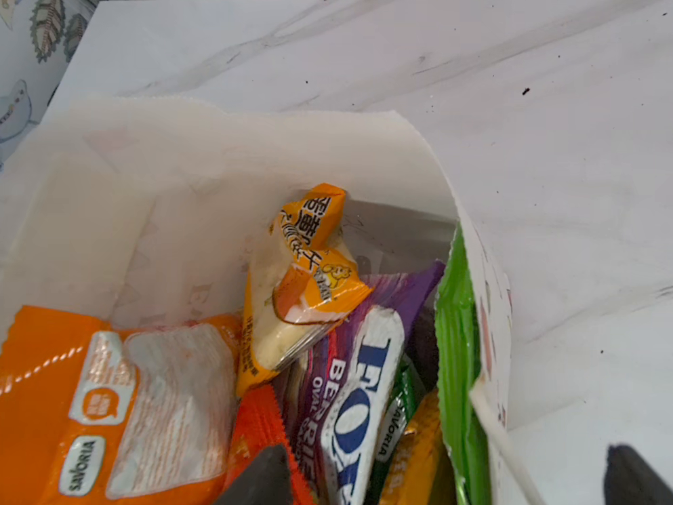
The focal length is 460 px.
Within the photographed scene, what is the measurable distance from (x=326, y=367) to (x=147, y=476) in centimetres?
6.7

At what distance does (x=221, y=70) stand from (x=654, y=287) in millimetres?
510

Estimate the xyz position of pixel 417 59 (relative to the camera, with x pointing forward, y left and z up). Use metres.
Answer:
(0.450, -0.084, 0.187)

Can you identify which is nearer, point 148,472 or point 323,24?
point 148,472

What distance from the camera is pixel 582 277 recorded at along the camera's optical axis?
1.074ft

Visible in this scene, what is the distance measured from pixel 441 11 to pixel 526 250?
262mm

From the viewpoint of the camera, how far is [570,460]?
0.998ft

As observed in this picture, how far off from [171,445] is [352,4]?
46.6cm

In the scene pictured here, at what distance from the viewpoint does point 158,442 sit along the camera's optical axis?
0.613ft

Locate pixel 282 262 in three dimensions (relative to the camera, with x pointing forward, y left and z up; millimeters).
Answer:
(218, 22, -3)

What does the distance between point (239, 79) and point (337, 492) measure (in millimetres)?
479

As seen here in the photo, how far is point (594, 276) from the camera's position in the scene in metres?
0.323

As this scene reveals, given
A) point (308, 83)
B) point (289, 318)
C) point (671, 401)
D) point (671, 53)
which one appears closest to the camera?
point (289, 318)

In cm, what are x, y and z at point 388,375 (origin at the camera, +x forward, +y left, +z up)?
(17.0, -2.0, -4.1)

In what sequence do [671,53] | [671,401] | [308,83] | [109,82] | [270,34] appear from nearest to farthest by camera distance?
[671,401] < [671,53] < [308,83] < [270,34] < [109,82]

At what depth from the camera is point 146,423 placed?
0.612 feet

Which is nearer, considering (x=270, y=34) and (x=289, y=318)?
(x=289, y=318)

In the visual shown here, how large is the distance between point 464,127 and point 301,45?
0.741 ft

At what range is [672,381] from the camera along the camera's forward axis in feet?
0.929

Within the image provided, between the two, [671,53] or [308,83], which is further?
[308,83]

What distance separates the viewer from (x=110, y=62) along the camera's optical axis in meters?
0.661

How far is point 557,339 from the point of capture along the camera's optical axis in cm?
32.6

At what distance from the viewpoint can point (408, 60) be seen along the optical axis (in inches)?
17.88
